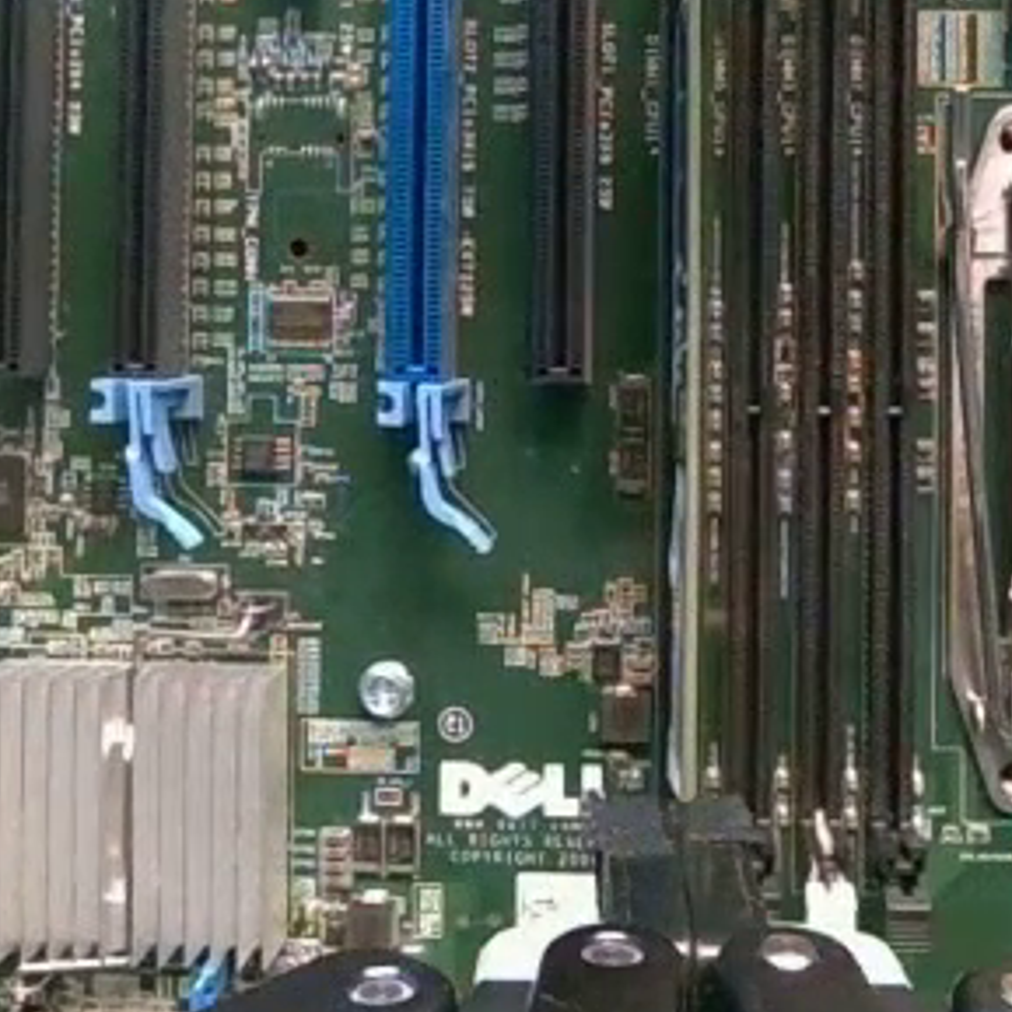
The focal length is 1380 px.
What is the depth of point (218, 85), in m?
0.209
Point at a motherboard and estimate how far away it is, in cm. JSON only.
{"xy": [737, 145], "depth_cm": 20.5}
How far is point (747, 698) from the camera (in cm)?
20.1
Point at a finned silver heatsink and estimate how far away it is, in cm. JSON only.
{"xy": [131, 786], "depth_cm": 19.7}
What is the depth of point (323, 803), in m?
0.205
